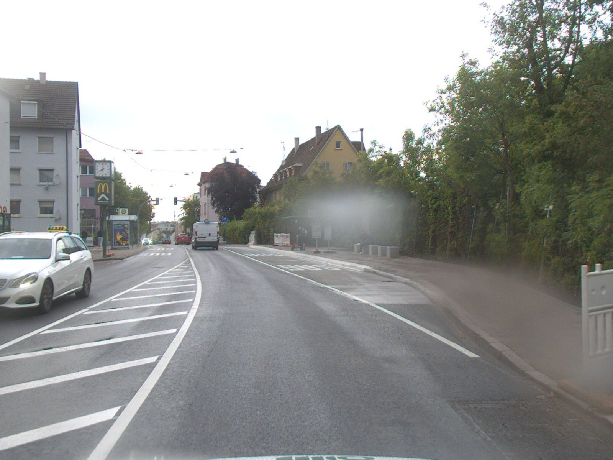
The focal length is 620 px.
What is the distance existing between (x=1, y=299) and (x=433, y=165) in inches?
774

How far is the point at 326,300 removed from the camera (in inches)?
535

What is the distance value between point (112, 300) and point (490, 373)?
31.5 feet

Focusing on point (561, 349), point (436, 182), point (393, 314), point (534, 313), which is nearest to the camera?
point (561, 349)

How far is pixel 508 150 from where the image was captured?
71.2 ft

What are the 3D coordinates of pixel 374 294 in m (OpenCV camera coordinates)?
(1.63, 1.48, 14.88)

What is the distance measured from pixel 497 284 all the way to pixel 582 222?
13.3ft

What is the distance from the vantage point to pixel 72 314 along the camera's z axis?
1129 centimetres

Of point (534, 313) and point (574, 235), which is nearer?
point (534, 313)

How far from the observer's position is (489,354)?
756 centimetres

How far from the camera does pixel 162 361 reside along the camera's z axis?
710cm

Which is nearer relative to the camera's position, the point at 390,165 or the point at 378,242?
the point at 390,165

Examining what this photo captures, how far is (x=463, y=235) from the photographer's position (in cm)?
2545

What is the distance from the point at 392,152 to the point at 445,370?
28522 mm

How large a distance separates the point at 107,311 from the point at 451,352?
278 inches

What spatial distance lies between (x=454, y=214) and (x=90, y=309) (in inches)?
713

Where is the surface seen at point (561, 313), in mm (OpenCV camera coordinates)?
(4099, 1285, 10055)

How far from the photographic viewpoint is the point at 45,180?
52891 millimetres

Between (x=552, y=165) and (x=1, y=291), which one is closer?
(x=1, y=291)

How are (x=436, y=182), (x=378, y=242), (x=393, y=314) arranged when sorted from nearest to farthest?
(x=393, y=314) < (x=436, y=182) < (x=378, y=242)

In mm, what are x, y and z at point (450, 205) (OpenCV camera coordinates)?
(6241, -1014, 26923)

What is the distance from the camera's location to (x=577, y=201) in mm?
11827

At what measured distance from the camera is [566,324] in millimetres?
8903
